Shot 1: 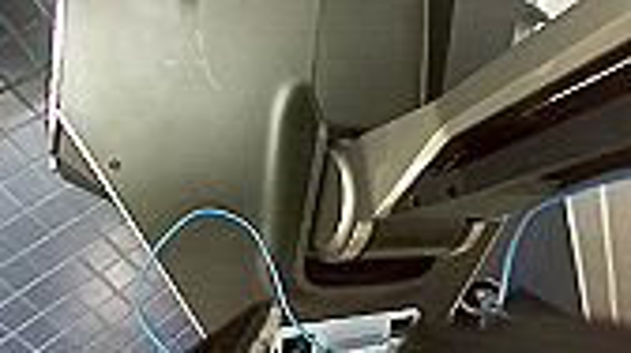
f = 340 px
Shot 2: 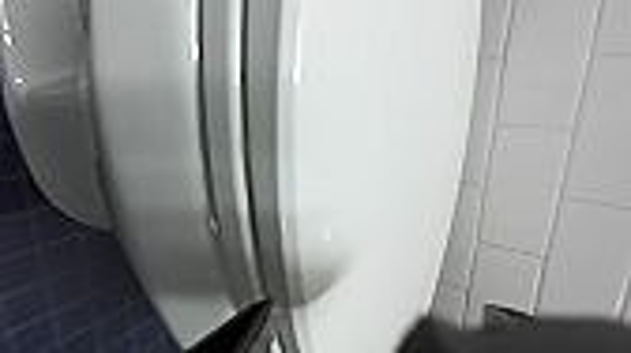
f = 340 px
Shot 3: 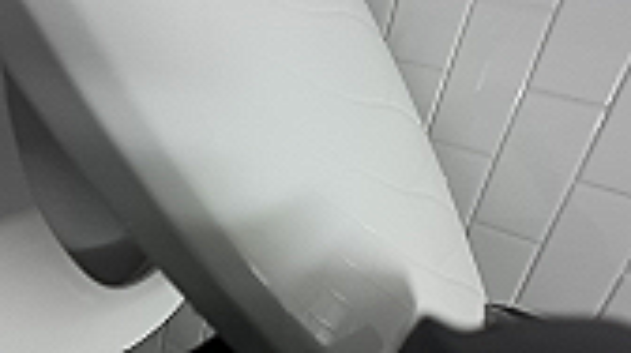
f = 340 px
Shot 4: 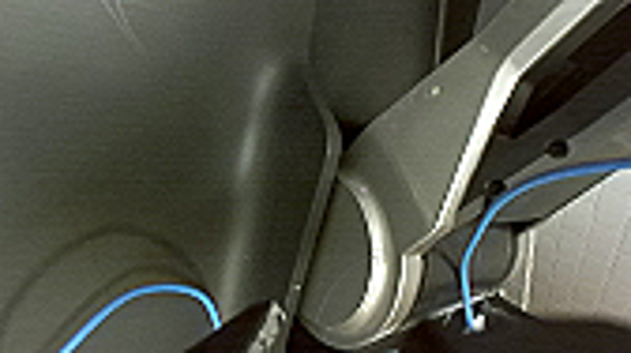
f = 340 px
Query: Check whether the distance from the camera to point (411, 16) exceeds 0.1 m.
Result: Yep.
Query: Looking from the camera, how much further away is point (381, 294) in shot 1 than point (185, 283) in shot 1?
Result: 0.115 m.
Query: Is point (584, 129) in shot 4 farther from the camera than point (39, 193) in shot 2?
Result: Nope.
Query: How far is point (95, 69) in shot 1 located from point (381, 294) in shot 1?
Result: 0.396 m.
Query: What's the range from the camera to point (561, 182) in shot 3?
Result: 0.354 m.
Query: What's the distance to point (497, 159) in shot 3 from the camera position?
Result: 0.369 m.
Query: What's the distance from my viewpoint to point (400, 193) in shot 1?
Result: 0.274 m.
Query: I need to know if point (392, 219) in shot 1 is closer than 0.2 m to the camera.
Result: Nope.
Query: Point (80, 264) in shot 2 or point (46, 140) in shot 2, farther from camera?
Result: Point (80, 264) in shot 2.
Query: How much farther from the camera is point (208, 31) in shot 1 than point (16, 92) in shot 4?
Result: 0.170 m.
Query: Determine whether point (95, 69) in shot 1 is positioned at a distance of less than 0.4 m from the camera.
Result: Yep.
